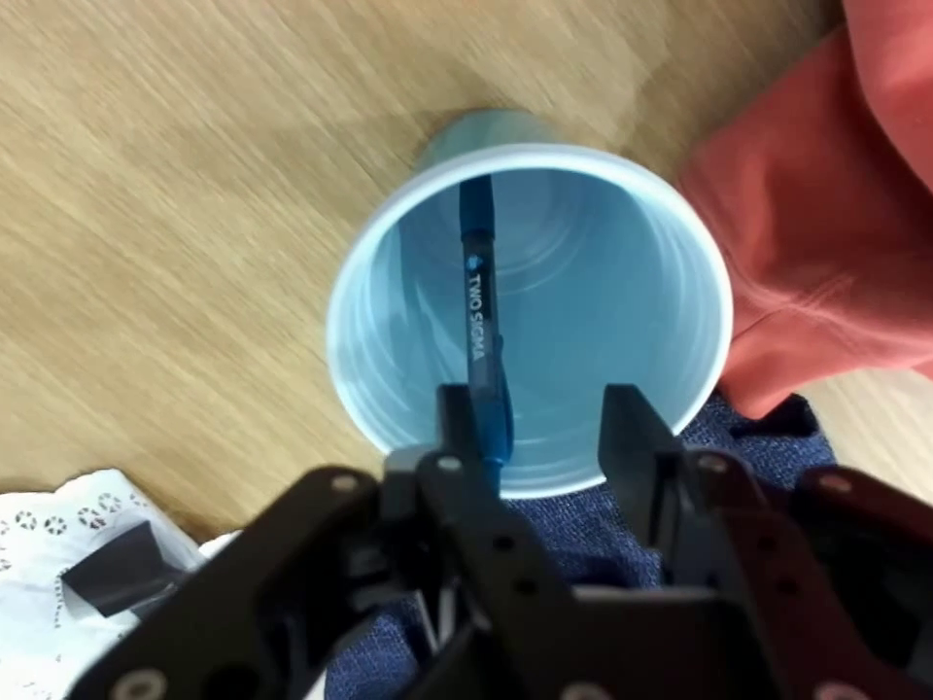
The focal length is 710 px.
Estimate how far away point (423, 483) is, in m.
0.123
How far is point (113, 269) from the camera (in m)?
0.297
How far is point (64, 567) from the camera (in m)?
0.391
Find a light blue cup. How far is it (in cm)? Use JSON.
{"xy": [613, 275], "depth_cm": 21.4}
